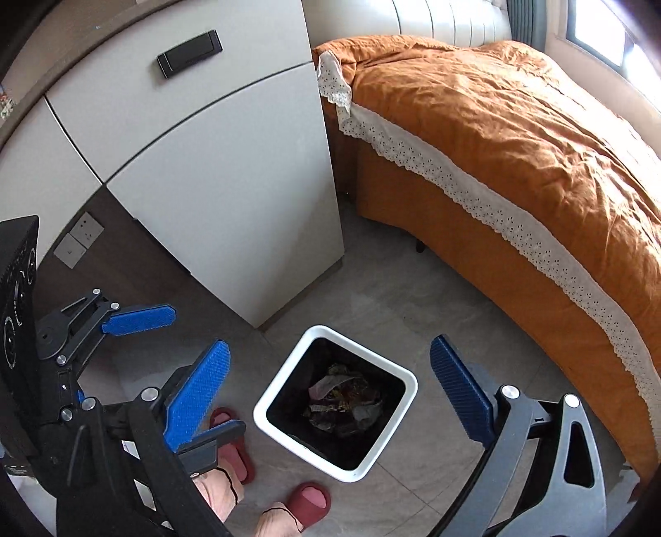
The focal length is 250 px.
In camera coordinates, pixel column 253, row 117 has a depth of 28.4 centimetres.
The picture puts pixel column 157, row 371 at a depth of 69.1 centimetres.
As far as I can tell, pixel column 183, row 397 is 6.8 centimetres from the camera.
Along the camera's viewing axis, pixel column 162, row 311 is 15.4 centimetres out.
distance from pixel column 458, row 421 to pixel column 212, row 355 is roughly 68.9 centimetres
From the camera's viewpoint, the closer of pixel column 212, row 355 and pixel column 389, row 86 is pixel column 212, row 355.
